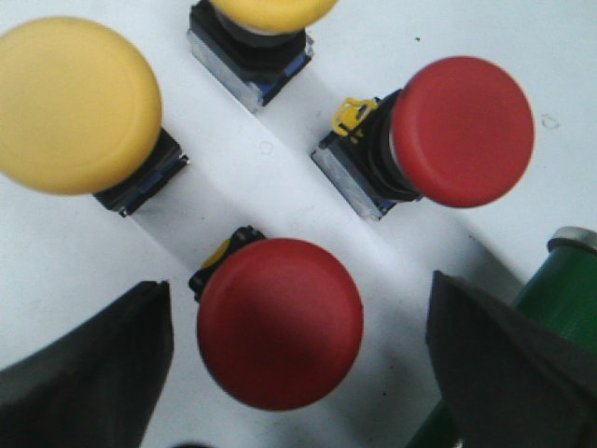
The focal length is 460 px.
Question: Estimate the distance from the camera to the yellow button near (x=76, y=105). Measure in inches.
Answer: 3.8

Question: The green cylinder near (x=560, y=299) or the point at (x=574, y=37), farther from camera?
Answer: point at (x=574, y=37)

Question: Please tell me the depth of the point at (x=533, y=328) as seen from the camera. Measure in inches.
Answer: 3.4

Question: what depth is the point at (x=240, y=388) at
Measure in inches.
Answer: 4.0

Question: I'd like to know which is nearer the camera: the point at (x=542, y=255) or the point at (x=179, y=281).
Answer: point at (x=179, y=281)

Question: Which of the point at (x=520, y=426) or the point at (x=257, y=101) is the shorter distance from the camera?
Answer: point at (x=520, y=426)

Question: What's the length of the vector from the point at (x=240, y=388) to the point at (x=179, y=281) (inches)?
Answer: 3.1

